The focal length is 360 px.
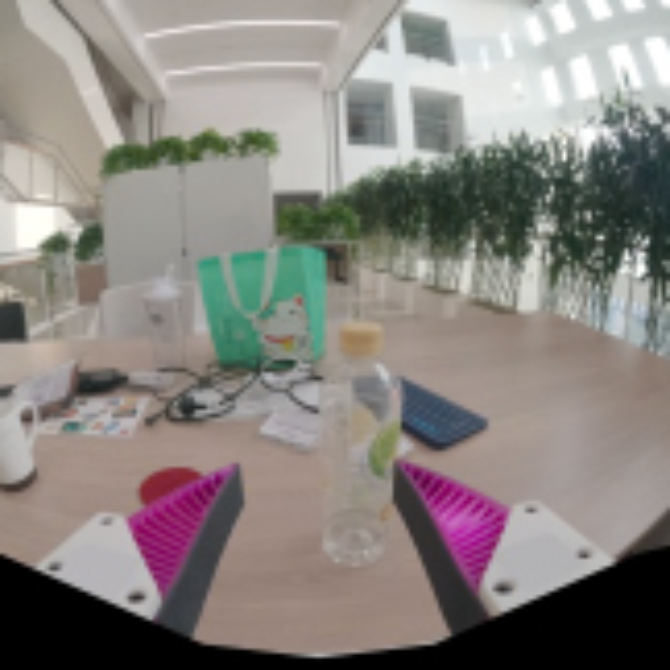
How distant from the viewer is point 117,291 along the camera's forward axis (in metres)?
1.081

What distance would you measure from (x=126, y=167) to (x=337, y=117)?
218.69 inches

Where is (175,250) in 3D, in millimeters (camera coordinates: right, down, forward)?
(-1365, -730, 2850)

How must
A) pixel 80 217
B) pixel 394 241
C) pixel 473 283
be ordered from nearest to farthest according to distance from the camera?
pixel 473 283 < pixel 394 241 < pixel 80 217

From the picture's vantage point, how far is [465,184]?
305.5 cm

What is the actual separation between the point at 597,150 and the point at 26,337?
348.8 centimetres

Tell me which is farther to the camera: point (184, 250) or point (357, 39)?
point (357, 39)

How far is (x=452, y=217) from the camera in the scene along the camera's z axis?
337.2cm

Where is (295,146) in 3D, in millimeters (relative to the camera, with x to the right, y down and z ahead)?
(-804, -4017, 6973)

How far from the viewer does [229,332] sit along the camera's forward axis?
0.750 metres

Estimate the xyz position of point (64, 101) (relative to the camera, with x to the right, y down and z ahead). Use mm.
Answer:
(-4376, -3828, 3583)

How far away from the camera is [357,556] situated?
0.923ft

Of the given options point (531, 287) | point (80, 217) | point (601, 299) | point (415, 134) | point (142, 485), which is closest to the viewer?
point (142, 485)

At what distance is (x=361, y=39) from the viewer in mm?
4833

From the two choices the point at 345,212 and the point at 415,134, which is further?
the point at 415,134

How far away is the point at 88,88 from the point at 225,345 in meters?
6.774

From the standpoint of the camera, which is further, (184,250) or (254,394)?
(184,250)

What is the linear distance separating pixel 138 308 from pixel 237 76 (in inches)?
306.67

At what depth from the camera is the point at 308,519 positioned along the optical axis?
1.136 ft

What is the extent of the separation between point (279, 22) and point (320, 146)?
3.009 metres

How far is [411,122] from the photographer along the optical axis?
598.3cm

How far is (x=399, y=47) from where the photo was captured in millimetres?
5435

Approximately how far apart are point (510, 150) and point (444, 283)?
1.768m
